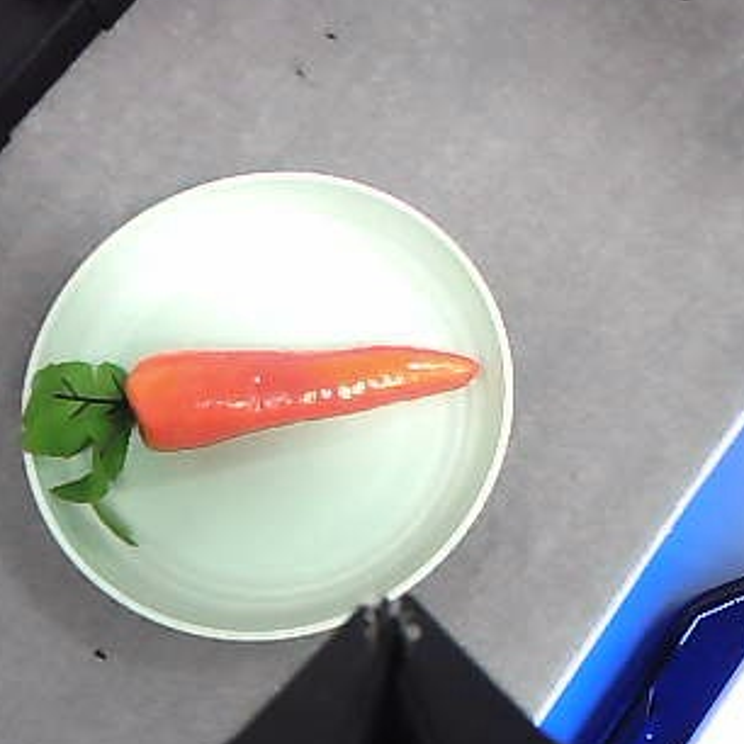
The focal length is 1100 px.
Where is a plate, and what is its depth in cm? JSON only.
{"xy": [271, 531], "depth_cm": 44.6}
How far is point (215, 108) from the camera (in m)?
0.519
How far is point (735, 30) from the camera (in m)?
0.507
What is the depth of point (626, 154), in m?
0.492
